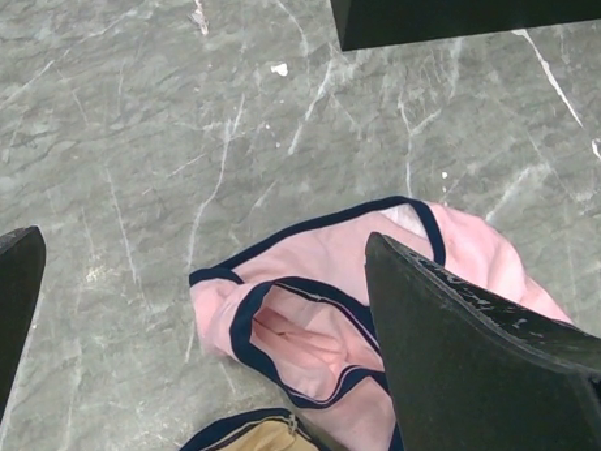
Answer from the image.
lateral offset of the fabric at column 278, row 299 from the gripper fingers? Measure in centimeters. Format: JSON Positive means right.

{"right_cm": 3.5}

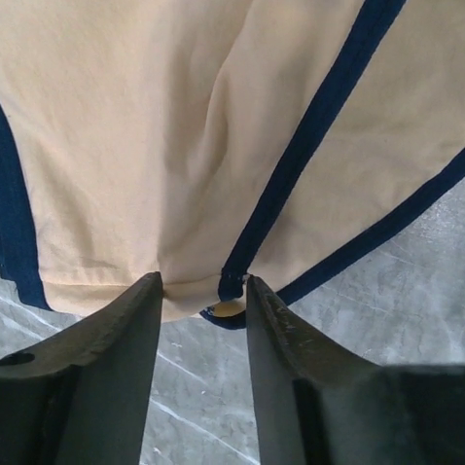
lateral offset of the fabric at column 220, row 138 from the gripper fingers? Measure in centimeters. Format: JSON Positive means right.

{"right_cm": 0.6}

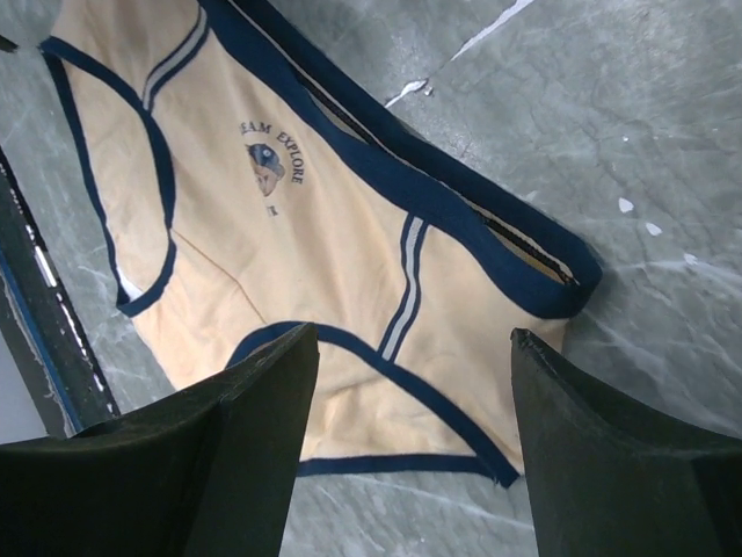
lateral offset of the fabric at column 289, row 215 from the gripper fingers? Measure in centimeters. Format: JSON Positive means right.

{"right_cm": -5.7}

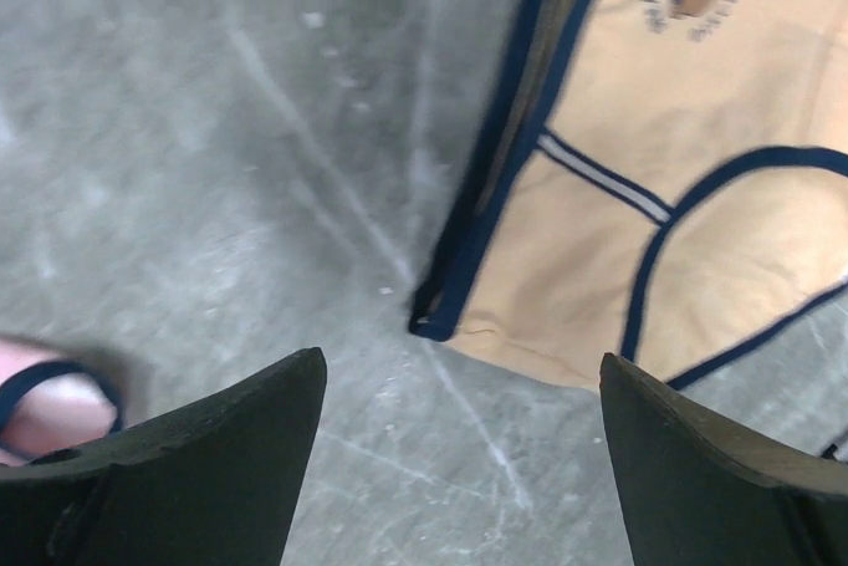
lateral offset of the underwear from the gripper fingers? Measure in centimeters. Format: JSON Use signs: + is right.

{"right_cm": 10.3}

